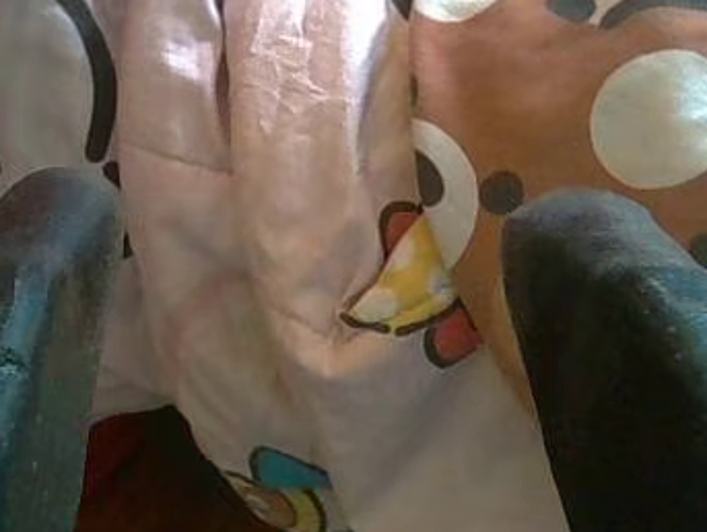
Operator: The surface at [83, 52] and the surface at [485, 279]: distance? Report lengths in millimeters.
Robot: Straight line: 202 millimeters.
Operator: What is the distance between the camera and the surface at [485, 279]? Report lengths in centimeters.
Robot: Close to 28.8 centimeters.
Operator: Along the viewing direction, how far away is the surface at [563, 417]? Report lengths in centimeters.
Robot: That's 9.4 centimeters.
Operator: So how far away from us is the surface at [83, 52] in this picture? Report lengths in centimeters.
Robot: It's 35.3 centimeters away.
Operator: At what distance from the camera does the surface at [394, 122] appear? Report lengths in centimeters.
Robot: 30.8 centimeters.
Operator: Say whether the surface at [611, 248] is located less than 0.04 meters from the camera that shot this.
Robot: No.
